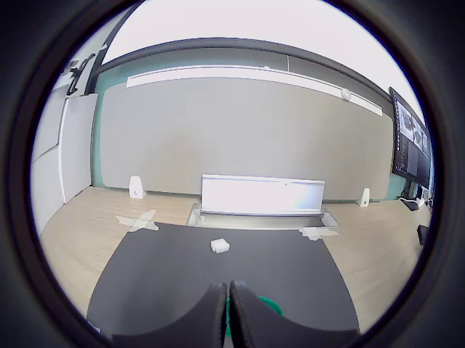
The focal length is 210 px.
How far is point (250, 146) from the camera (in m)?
0.470
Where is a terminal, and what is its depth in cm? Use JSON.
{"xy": [219, 247], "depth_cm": 33.4}
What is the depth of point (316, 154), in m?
0.474
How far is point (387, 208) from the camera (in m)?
0.505
